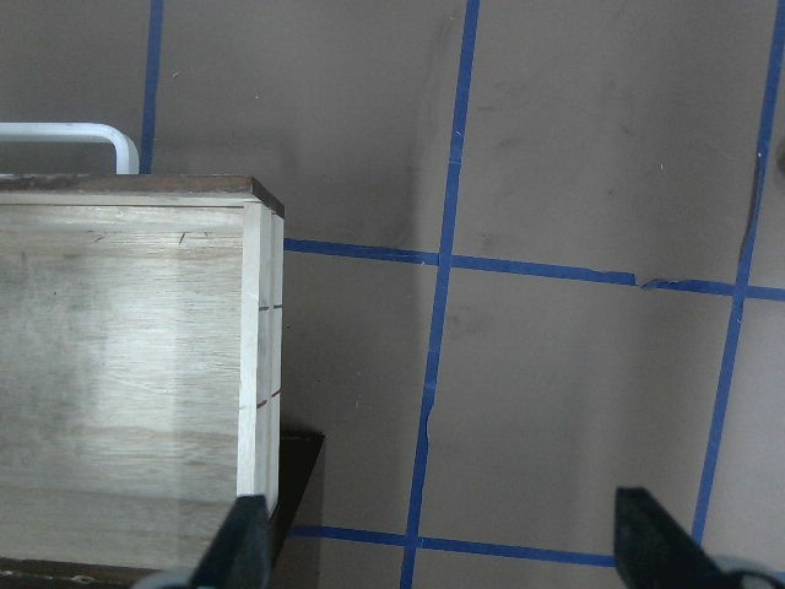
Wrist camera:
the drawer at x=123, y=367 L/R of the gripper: Left
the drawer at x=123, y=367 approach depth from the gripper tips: 18.5 centimetres
